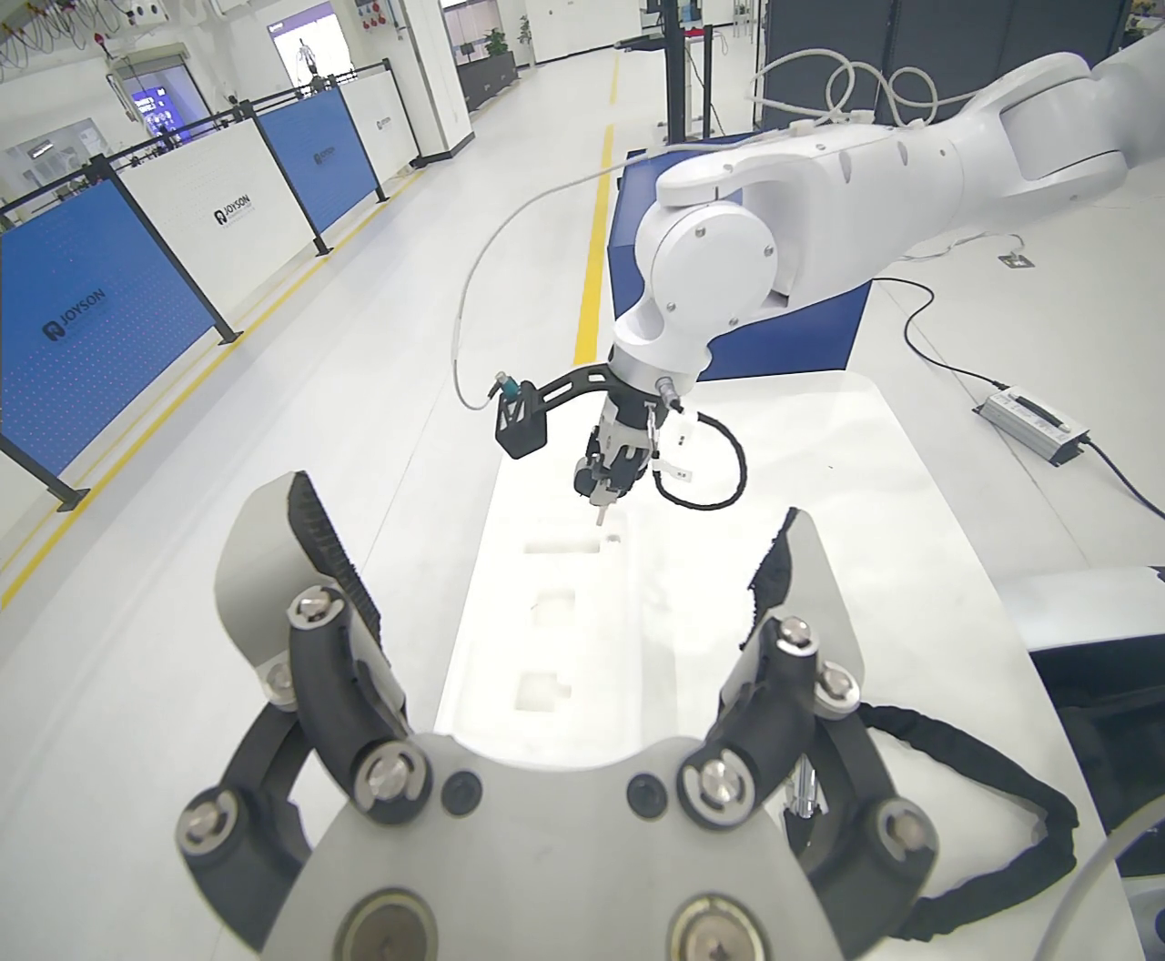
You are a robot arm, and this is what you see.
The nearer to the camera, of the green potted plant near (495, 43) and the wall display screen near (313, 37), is the wall display screen.
